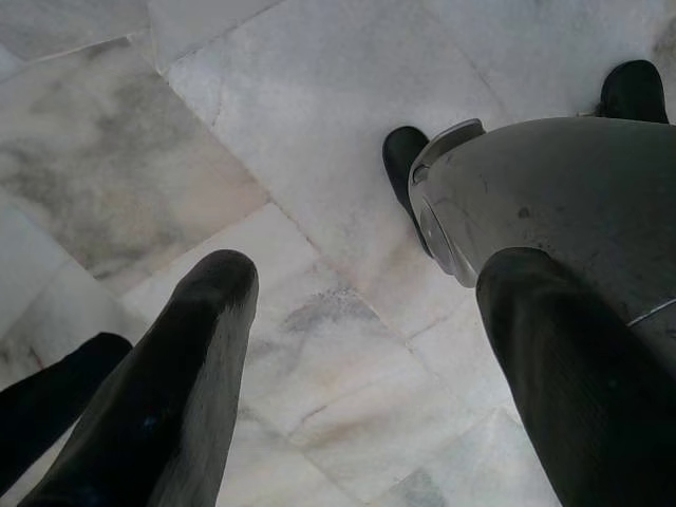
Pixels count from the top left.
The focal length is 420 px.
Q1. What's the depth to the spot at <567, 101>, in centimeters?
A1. Roughly 54.4 centimeters.

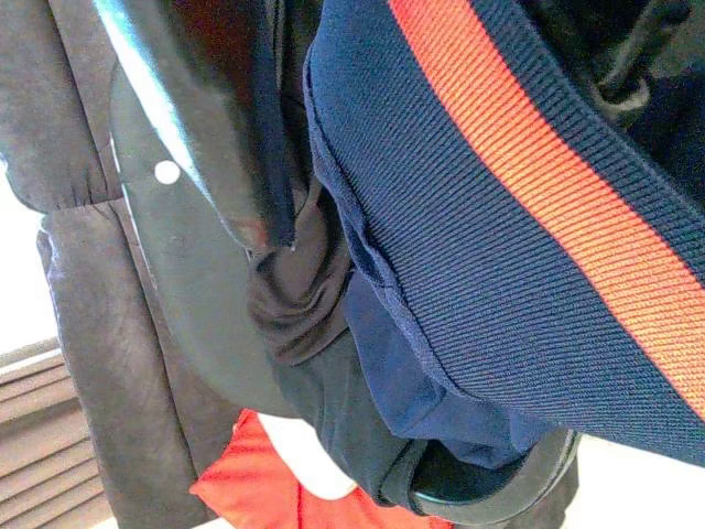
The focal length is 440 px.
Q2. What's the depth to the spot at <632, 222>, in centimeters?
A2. Roughly 6.3 centimeters.

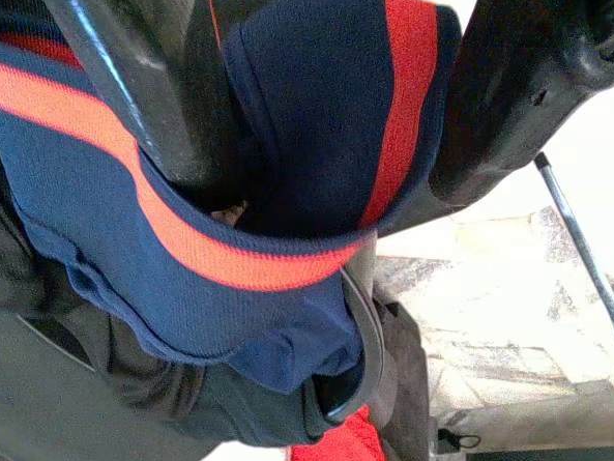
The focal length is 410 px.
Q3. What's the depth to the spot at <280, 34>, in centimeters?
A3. Roughly 9.5 centimeters.

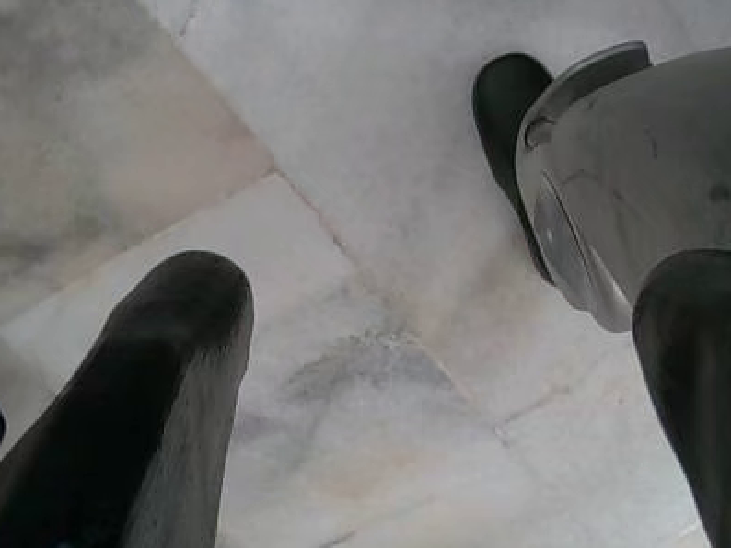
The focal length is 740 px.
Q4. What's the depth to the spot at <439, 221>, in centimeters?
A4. Roughly 59.4 centimeters.

